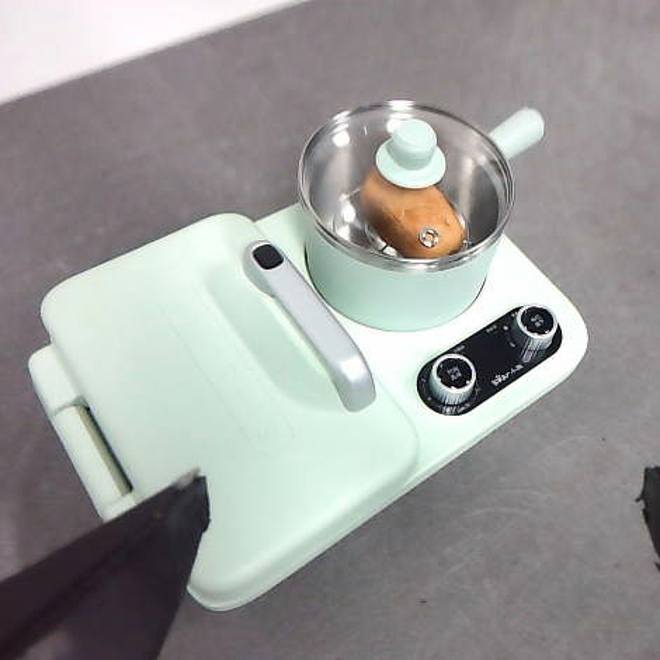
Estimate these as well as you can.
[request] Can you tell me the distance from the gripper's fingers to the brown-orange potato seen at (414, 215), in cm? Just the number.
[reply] 35.0
